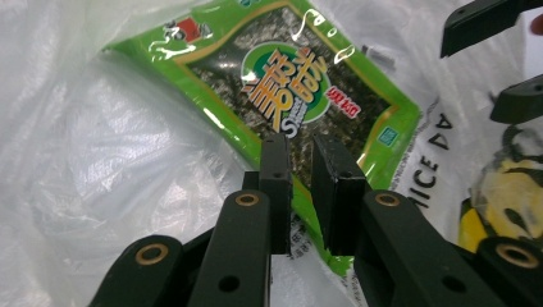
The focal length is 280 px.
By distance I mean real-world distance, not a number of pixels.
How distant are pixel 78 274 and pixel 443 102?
23.5 cm

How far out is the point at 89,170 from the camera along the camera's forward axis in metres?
0.120

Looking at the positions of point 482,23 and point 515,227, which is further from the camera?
point 482,23

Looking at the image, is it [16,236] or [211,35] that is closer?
[16,236]

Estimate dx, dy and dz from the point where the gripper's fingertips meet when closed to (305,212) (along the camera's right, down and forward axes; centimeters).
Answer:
(0.3, 2.1, -0.5)

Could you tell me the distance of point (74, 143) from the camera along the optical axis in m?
0.123

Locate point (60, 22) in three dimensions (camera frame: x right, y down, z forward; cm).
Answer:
(-11.0, -6.8, 14.4)

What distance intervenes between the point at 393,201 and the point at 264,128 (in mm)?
72

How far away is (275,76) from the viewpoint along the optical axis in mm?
143

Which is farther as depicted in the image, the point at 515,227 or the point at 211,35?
the point at 211,35

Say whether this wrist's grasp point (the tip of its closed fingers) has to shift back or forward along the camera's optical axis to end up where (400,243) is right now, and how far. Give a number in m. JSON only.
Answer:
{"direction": "back", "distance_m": 0.056}

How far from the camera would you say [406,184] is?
16.6 centimetres

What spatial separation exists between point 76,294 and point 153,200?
43 millimetres

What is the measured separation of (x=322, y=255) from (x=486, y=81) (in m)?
0.213

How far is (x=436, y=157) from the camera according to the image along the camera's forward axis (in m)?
0.180

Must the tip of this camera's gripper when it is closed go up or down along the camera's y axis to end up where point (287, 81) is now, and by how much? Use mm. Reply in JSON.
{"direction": "up", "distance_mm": 40}

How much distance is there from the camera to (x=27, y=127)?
121 millimetres

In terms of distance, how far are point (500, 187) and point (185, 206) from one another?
5.93 inches

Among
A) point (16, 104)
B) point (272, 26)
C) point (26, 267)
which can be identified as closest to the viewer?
point (26, 267)

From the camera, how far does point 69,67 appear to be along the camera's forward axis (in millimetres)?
136

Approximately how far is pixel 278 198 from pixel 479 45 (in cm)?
26.4

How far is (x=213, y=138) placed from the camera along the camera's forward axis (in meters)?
0.143

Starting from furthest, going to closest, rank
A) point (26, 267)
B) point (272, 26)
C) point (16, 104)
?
point (272, 26) > point (16, 104) > point (26, 267)

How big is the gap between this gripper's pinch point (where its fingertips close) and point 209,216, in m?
0.048

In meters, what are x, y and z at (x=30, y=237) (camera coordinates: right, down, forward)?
(-0.093, 0.032, 0.106)

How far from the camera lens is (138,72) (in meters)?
0.144

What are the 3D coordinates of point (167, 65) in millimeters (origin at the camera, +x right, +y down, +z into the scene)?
(-46, -39, 122)
